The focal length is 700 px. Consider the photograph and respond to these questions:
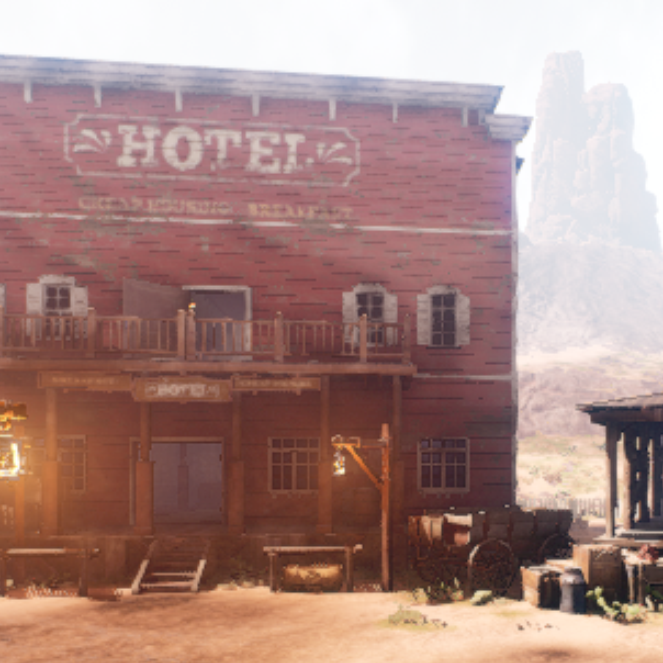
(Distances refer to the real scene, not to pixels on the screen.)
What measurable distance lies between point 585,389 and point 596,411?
45.1 metres

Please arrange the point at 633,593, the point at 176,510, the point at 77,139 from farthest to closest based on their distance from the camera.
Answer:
1. the point at 176,510
2. the point at 77,139
3. the point at 633,593

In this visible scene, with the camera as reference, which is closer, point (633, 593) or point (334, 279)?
point (633, 593)

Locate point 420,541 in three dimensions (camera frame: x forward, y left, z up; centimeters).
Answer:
(1314, -171, -408)

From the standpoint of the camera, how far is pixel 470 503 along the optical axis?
1845 centimetres

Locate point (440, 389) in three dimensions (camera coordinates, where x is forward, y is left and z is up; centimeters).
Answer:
(1911, -301, -162)

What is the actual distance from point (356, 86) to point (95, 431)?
37.5ft

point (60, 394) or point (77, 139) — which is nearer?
point (60, 394)

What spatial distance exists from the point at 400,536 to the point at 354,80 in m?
12.3

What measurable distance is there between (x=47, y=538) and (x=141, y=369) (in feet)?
13.9

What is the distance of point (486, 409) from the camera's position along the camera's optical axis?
62.2 ft

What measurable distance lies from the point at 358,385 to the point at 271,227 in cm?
480

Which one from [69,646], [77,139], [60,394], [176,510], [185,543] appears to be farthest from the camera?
[176,510]

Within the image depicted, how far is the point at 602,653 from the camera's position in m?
8.29

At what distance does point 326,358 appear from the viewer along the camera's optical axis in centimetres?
1947

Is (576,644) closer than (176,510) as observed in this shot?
Yes

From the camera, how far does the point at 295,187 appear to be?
67.1ft

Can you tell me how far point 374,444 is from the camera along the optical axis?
45.0 ft

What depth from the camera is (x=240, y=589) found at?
14.1m

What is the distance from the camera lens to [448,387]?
1912cm

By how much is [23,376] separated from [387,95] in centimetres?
1178

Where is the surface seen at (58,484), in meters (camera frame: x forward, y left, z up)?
(16.59, 5.96, -3.53)

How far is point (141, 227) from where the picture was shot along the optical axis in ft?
67.2
